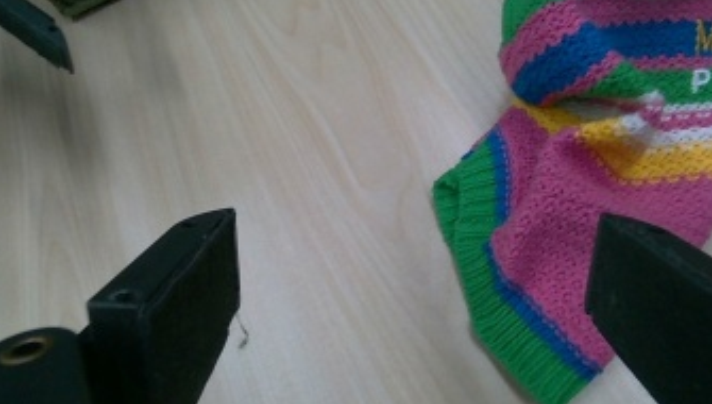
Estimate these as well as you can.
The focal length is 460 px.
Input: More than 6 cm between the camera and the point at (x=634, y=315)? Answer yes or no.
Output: yes
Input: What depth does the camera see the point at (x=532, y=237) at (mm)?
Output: about 169 mm
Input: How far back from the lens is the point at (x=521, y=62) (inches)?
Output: about 7.0 in
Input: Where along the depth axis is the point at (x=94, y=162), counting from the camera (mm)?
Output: about 269 mm
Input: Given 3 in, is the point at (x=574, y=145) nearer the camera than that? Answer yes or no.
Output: no
